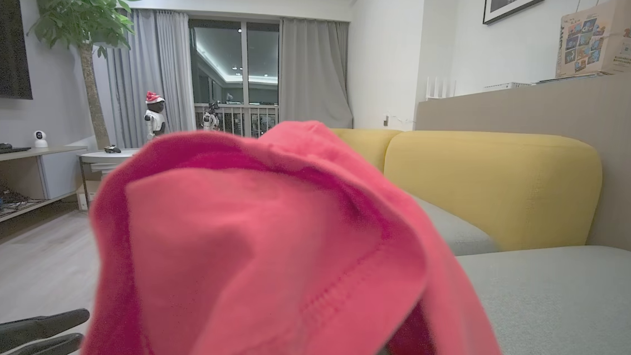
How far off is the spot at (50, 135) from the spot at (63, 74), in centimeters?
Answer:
59.5
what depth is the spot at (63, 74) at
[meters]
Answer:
2.411
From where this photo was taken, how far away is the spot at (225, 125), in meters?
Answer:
3.921
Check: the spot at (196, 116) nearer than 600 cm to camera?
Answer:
yes
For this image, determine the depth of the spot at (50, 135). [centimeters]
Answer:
226.5
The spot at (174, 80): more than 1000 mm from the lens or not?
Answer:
yes
